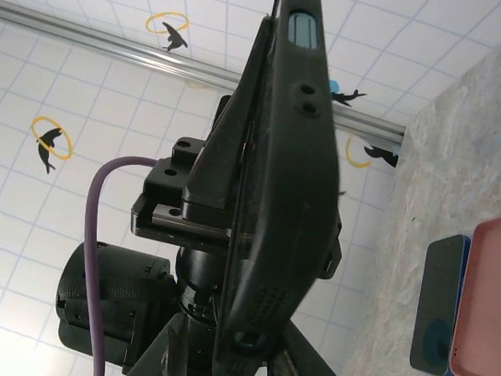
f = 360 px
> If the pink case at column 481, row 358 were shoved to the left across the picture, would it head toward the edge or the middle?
The middle.
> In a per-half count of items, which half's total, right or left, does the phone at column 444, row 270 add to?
Right.
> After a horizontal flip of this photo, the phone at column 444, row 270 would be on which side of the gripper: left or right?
Left.
